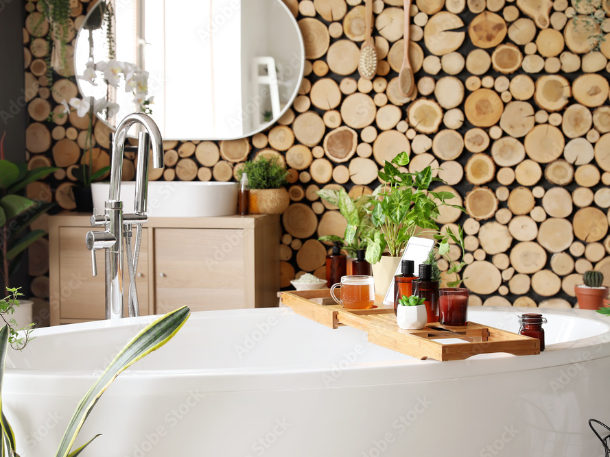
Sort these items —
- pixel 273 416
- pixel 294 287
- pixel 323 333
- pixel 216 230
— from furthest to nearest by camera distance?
pixel 294 287 → pixel 216 230 → pixel 323 333 → pixel 273 416

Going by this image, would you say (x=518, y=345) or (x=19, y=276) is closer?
(x=518, y=345)

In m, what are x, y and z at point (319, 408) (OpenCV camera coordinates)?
(0.03, 0.38, 1.31)

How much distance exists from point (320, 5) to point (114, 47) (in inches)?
43.3

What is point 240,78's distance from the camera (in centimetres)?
321

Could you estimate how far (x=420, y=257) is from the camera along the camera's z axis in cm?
194

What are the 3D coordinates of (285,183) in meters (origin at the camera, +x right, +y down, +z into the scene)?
(-0.10, -0.24, 3.20)

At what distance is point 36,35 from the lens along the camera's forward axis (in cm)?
319

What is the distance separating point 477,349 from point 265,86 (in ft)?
7.04

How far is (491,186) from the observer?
10.0 ft

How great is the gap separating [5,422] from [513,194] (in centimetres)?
251

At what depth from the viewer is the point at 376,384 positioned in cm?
133

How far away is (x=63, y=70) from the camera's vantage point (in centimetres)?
325

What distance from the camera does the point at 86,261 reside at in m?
2.83

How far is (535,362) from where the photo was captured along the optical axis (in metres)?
1.43

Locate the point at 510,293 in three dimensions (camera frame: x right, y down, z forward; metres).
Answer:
(1.04, 0.33, 3.09)

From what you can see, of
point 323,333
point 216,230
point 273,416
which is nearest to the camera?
point 273,416

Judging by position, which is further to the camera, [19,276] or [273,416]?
[19,276]

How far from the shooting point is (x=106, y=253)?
1697mm

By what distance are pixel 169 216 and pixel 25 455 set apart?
1615 mm

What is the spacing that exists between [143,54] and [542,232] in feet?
7.36

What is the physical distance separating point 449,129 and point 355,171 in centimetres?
52

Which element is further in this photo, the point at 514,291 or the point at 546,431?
the point at 514,291
